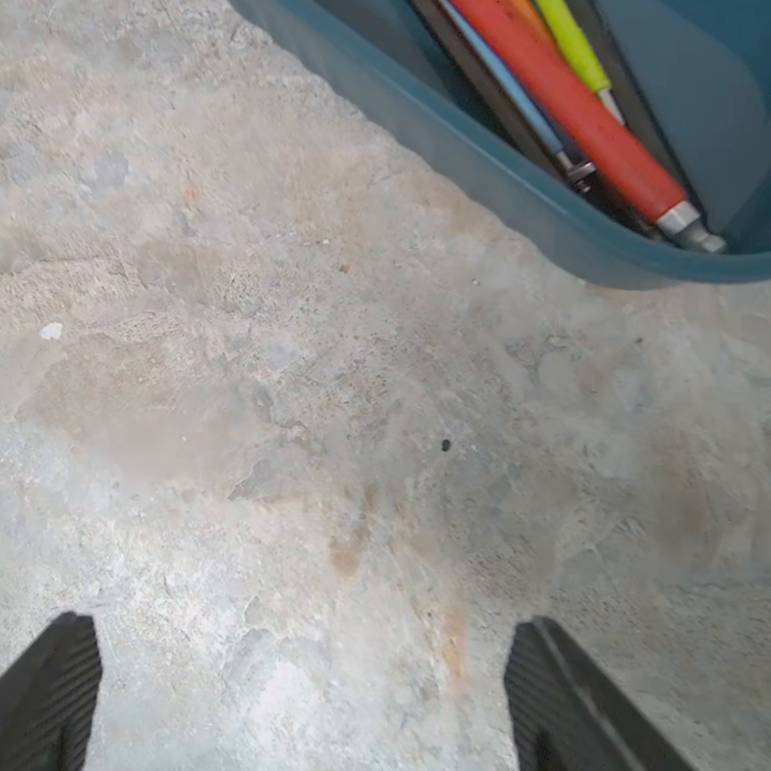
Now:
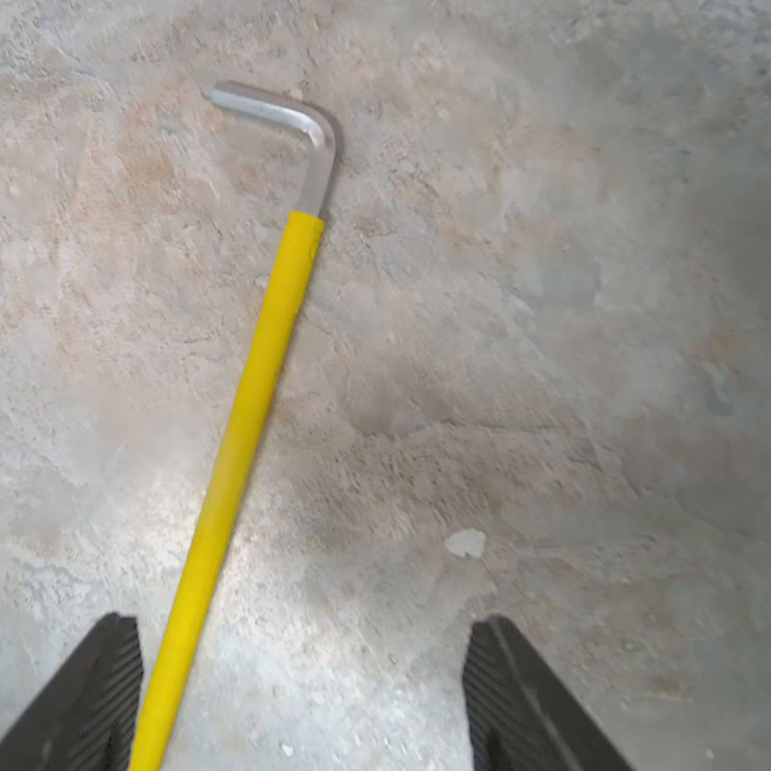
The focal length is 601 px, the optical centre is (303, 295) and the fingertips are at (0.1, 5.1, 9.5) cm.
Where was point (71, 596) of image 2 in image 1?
out of view
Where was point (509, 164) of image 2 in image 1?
[80, 109]
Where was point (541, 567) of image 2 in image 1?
[92, 340]
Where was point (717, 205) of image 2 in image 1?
[189, 119]
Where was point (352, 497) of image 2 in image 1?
out of view
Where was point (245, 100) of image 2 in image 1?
out of view
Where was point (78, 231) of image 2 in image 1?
out of view
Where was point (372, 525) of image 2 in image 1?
out of view
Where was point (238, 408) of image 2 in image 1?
out of view
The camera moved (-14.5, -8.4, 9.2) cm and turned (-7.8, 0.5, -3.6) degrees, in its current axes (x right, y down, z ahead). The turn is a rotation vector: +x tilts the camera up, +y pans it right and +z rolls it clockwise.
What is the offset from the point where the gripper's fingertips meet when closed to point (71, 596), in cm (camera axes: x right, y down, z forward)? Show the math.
Match in image 1: out of view, so can't triangulate
Estimated depth ≈ 16.5 cm
Right of the camera ≈ -6.3 cm
Down from the camera ≈ 7.7 cm
Offset = (right, down, depth) - fingertips = (-6.3, 7.7, 16.5) - (0.1, 5.1, 9.5) = (-6.4, 2.6, 7.0) cm
Between the fingers? no
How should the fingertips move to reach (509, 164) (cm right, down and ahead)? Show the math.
Match in image 1: (80, 109)
Lens distortion: small
Without the rotation = (80, 109) rotated by (7.8, -0.5, 3.6) degrees = (77, -1)
Shift in x = 77 - 509 = -432 px
Pixels from centre = 77 - 303 = -226 px
Depth = (focal length * move right - pixels from centre * move ahead) / shift = (601 * (-14.5) - (-226) * 9.2) / (-432) = (-8714.5 - (-2079.2)) / (-432) = -6635.3 / (-432) = 15.4 cm
Right of the camera ≈ 5.3 cm
Down from the camera ≈ -3.1 cm
Offset = (right, down, depth) - fingertips = (5.3, -3.1, 15.4) - (0.1, 5.1, 9.5) = (5.2, -8.2, 5.9) cm
Between the fingers? no
